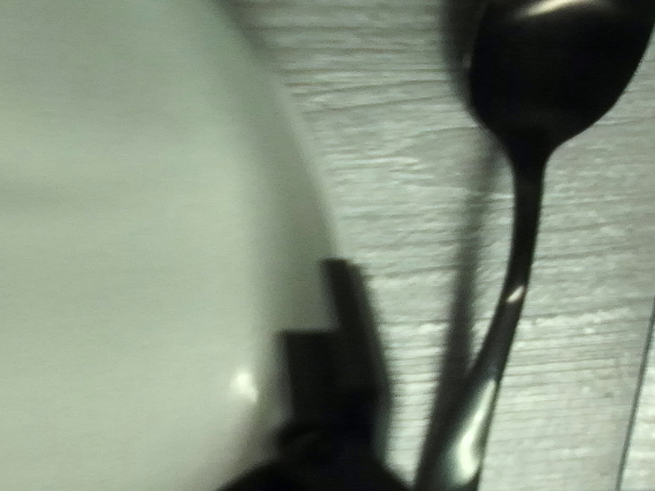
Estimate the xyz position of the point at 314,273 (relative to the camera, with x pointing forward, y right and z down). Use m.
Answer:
(0.183, -0.003, 0.006)

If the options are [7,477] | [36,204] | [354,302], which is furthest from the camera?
[7,477]

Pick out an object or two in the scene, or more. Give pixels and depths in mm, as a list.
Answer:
- dark spoon [571, 27]: 171 mm

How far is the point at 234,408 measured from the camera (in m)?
0.19

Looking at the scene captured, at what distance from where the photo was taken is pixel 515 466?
0.22 metres

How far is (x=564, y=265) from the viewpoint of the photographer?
7.76 inches

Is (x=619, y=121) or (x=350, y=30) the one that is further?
(x=619, y=121)

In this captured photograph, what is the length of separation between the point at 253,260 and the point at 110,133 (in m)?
0.04

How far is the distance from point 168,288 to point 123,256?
0.01m

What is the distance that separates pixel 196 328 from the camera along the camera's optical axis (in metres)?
0.18

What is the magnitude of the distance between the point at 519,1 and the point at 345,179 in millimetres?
46

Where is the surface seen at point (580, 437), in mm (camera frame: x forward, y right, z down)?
(218, 62, 48)

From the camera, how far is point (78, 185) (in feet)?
0.54

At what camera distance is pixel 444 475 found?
0.687 feet

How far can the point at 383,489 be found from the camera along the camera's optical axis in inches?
3.95

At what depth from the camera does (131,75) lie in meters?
0.16

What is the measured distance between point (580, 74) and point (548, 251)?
0.129 feet

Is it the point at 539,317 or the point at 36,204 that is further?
the point at 539,317
